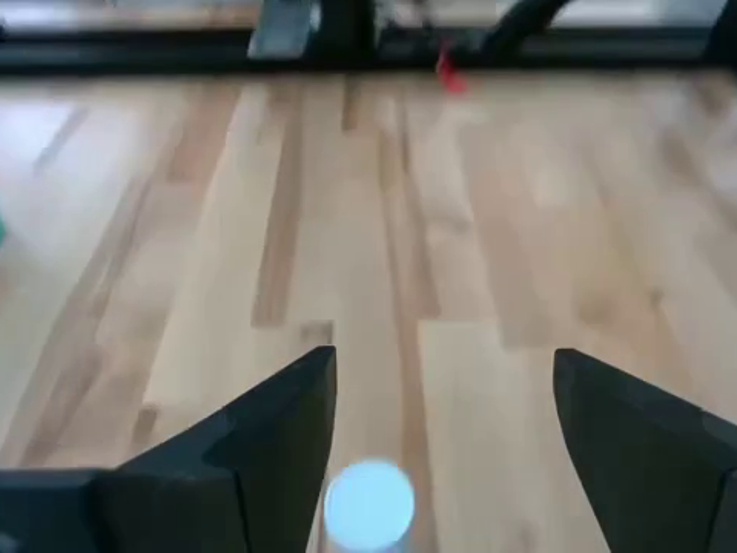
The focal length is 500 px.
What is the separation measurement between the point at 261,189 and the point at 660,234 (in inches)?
10.24

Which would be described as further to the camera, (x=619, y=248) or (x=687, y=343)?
(x=619, y=248)

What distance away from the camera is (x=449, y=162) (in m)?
0.356

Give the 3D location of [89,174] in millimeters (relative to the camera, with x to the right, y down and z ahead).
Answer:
(-193, -71, 357)

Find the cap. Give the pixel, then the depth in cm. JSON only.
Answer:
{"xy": [370, 503], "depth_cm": 14.0}

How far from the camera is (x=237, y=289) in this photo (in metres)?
0.281

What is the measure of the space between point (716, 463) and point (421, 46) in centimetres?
45.1

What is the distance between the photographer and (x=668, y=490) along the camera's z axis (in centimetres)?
6.5

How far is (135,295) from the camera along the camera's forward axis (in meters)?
0.280

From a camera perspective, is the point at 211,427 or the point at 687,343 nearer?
the point at 211,427

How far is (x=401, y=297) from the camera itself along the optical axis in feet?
0.896

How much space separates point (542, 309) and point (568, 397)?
17.8 cm

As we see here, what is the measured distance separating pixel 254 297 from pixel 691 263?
10.06 inches

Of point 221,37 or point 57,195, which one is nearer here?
point 57,195

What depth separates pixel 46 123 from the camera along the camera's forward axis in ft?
1.326

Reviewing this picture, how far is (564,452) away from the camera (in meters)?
0.210

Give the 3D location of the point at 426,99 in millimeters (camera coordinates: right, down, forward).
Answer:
(49, -149, 417)

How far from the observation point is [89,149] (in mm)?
378
